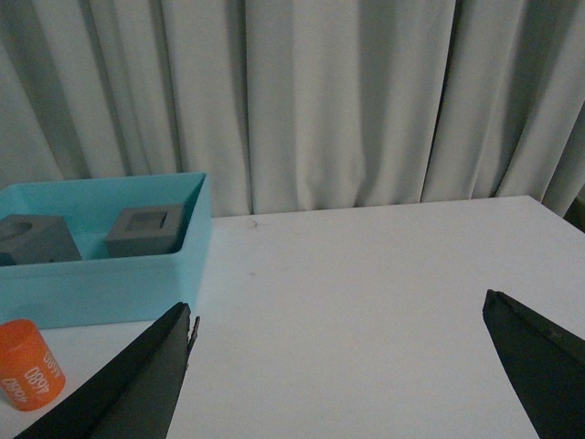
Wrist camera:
> If a crop box centered on the square-recess cube at x=143, y=230 were slid until it was centered on the small orange cylinder at x=31, y=375, would it slide left or right?
left
> If you extend the line from the small orange cylinder at x=31, y=375 through the square-recess cube at x=143, y=230 beyond the square-recess cube at x=143, y=230, does it keep heading left or right horizontally?
right
> If this photo were flipped upside down, would the square-recess cube at x=143, y=230 appear below the small orange cylinder at x=31, y=375?
yes
